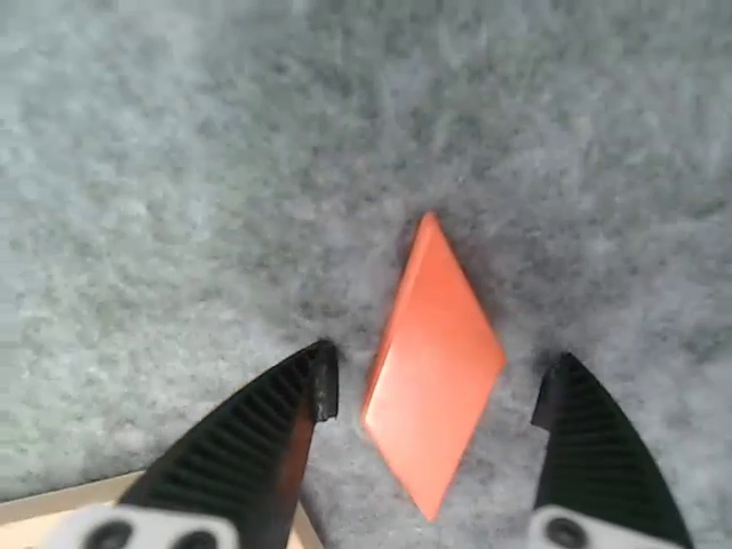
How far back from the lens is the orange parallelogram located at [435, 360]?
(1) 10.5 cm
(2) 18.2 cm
(1)
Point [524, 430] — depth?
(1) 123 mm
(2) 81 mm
(1)
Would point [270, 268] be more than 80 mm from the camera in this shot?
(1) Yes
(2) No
(1)
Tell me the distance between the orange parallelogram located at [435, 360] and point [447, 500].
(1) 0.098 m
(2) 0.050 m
(2)
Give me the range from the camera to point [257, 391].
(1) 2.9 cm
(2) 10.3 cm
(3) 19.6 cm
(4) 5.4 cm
(2)
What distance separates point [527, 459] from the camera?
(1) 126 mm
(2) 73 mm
(1)
